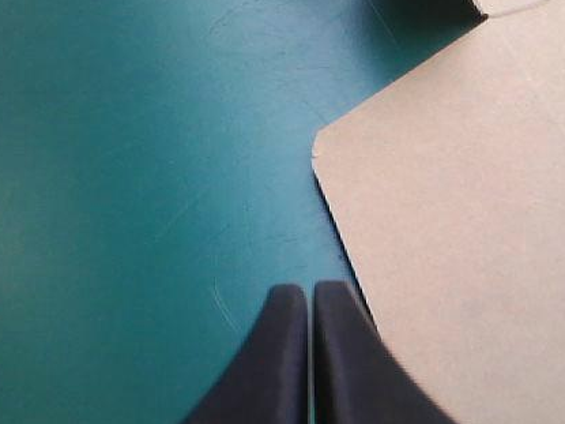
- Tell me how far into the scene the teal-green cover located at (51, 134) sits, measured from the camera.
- About 28.3 cm.
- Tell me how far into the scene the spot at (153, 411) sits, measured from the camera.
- About 23.5 cm.
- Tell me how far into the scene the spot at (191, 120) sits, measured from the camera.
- About 28.2 cm.
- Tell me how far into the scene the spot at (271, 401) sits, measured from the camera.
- About 8.2 cm.
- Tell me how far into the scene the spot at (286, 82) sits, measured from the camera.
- About 28.8 cm.
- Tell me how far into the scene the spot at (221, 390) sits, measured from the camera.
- About 8.5 cm.
